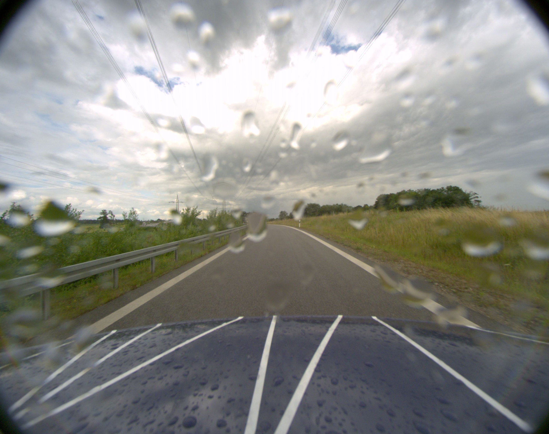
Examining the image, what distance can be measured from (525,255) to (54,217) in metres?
17.3

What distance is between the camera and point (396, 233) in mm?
11806

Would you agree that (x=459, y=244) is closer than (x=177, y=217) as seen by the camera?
Yes

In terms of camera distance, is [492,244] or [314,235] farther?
[314,235]

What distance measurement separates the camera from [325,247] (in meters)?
10.1

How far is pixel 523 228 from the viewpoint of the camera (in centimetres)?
794

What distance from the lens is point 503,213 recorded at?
851 cm

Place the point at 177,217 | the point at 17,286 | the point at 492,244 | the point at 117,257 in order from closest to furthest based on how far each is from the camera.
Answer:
1. the point at 17,286
2. the point at 117,257
3. the point at 492,244
4. the point at 177,217

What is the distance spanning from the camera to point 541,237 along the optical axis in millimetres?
6799

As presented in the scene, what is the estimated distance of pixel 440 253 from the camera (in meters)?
8.37

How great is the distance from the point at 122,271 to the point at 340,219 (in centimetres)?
2728

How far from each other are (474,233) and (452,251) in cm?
183

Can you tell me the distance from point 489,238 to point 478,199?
99.1 metres

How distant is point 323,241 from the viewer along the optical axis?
1223 cm

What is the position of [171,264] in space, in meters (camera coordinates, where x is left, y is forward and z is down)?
(3.92, 7.29, 1.73)

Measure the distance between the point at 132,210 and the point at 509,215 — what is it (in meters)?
18.8

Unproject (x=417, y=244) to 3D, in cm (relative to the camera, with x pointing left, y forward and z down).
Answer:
(-713, 971, 128)

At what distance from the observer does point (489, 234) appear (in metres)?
8.26

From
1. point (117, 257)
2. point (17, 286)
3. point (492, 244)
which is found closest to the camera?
point (17, 286)

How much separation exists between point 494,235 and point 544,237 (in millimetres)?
1485

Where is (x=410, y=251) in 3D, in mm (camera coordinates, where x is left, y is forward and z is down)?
(-6289, 9001, 1526)

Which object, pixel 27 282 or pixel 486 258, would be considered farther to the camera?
pixel 486 258

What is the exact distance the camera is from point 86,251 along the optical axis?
247 inches
